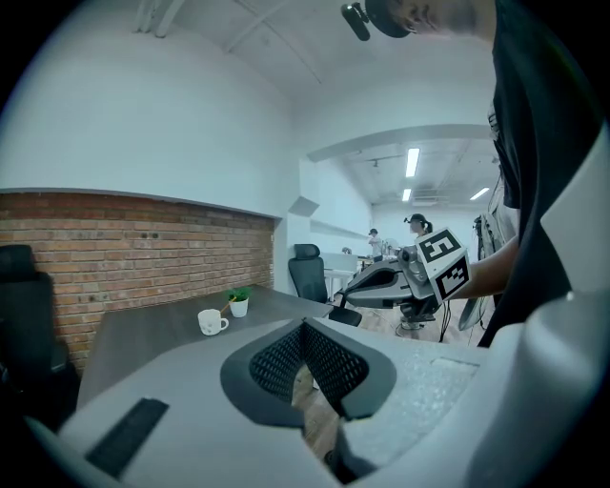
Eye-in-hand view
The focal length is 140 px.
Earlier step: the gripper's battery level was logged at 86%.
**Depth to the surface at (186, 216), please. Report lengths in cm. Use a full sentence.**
The scene depth at the surface at (186, 216) is 82.3 cm.

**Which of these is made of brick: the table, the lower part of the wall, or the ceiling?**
Wall

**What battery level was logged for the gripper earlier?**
The gripper's battery level was logged at 86%.

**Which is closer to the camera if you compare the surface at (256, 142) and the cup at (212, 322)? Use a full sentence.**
Depth-wise, of the surface at (256, 142) and the cup at (212, 322), the nearer is the cup at (212, 322).

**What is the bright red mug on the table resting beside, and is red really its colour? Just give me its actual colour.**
White

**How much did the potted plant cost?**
Can't tell from the photo

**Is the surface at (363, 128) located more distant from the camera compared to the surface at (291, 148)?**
No

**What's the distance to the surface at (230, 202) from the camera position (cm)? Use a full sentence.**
The z-distance from the camera to the surface at (230, 202) is 97.1 cm.

